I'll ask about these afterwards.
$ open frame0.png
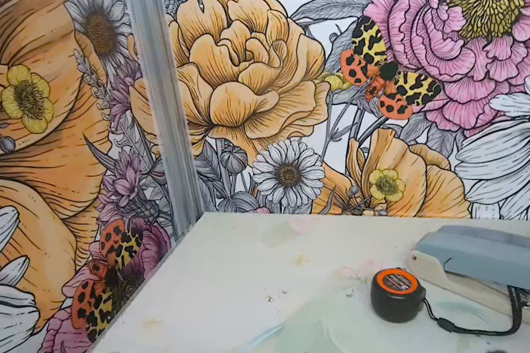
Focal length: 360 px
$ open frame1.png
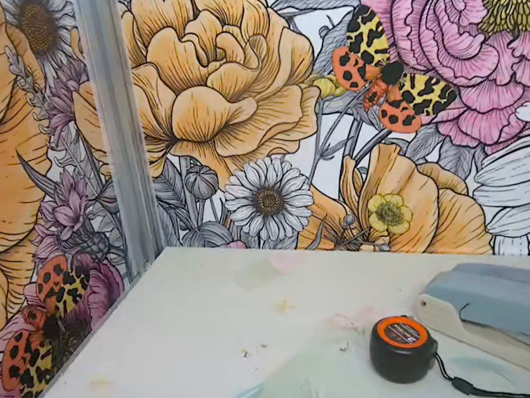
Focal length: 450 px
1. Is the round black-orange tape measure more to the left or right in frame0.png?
right
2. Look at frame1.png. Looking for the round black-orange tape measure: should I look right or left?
right
